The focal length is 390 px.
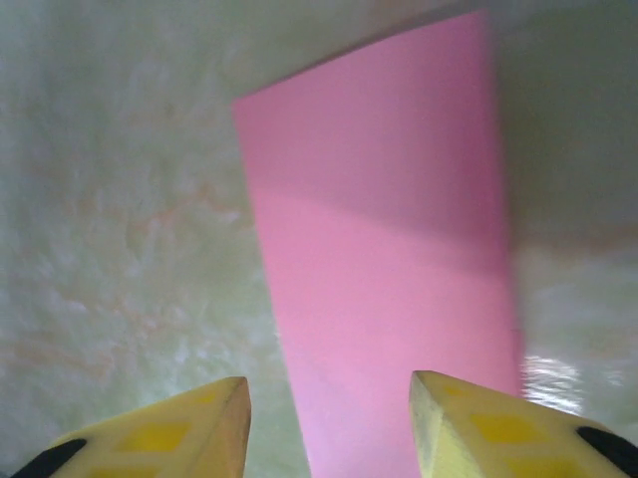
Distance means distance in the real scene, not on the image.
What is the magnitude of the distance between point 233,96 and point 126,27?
6.6 cm

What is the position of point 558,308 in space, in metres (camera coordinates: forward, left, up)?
(0.127, -0.078, -0.023)

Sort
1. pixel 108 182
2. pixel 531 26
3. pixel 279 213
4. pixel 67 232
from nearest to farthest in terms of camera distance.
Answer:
pixel 531 26
pixel 279 213
pixel 108 182
pixel 67 232

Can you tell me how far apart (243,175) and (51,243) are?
0.15 m

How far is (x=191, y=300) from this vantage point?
196mm

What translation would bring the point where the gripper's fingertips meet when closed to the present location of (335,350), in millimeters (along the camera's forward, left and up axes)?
(74, -4, -11)

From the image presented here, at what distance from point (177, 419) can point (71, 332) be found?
0.739ft

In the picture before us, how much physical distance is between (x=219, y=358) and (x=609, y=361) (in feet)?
0.54

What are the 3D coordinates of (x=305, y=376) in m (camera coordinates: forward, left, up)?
(0.177, 0.007, -0.063)

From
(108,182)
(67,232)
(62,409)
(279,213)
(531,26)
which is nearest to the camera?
(531,26)

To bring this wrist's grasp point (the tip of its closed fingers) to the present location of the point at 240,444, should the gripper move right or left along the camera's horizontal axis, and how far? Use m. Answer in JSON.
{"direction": "left", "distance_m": 0.019}

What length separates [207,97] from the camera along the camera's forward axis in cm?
16.4

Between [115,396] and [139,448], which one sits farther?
[115,396]

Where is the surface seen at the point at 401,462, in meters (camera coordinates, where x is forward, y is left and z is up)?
(0.165, -0.034, -0.096)

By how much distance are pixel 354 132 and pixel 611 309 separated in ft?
0.33

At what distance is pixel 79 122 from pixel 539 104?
212mm

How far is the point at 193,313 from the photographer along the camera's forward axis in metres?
0.20

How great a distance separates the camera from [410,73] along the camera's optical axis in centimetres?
12.9

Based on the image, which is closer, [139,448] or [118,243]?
[139,448]

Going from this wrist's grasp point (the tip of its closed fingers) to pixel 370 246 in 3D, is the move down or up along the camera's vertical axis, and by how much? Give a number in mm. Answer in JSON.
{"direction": "up", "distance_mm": 34}

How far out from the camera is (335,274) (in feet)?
0.52

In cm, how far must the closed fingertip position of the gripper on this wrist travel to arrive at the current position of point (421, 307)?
6.5

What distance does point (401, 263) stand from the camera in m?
0.15

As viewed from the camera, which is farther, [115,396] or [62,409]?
[62,409]

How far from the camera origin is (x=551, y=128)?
0.381 ft

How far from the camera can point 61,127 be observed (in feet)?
0.68

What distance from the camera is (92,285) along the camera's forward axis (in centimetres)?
22.8
